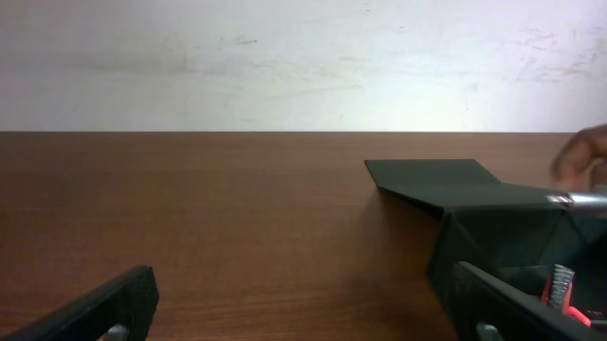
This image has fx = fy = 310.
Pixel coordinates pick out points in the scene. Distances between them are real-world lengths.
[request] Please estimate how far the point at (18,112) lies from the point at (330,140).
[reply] Around 58.3 centimeters, point to point.
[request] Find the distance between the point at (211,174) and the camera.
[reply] It's about 48.4 centimeters away.
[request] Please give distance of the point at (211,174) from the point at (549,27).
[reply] It's about 67.7 centimeters.
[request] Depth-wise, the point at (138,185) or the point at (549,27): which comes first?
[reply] Looks like the point at (138,185).
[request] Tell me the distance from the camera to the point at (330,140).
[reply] I'd say 61.1 centimeters.
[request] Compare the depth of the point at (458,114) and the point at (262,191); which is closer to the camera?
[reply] The point at (262,191) is closest.
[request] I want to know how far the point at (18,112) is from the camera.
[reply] Its depth is about 56.2 centimeters.
